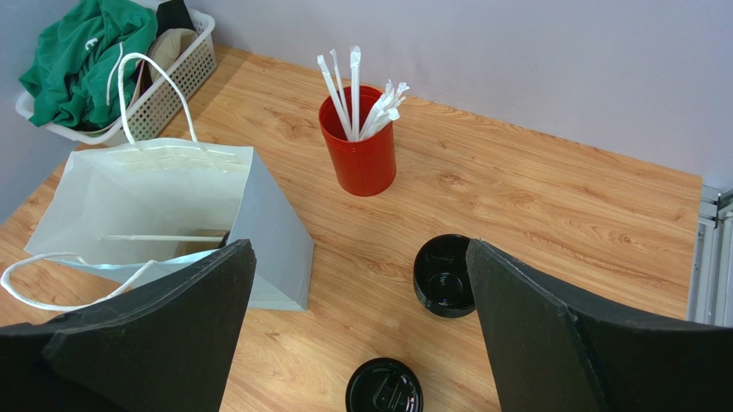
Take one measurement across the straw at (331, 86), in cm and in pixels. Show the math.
True span ≈ 12.2 cm
Edges: (319, 55), (350, 134)
Span in the image = √((350 − 319)² + (134 − 55)²) = 85 px
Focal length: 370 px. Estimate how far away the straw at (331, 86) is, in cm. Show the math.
Distance from the camera = focal length × true span / span in the image = 370 × 12.2 / 85 = 53.1 cm
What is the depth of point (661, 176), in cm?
58.6
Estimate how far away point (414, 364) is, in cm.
50.4
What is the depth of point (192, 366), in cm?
9.6
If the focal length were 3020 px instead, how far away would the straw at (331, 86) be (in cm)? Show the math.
Distance from the camera = focal length × true span / span in the image = 3020 × 12.2 / 85 = 433.5 cm
